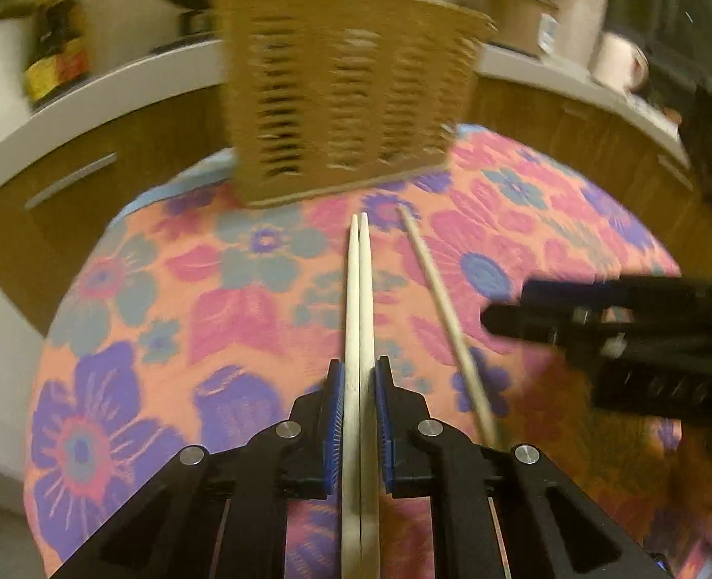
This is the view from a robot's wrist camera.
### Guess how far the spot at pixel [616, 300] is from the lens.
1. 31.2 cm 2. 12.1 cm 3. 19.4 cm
2

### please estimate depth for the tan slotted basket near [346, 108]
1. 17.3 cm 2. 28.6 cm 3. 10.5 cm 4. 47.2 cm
1

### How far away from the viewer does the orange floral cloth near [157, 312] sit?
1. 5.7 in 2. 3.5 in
1

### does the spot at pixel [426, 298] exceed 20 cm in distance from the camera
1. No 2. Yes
1

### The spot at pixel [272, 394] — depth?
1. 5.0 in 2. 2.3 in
1

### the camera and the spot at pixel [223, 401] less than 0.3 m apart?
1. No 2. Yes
2

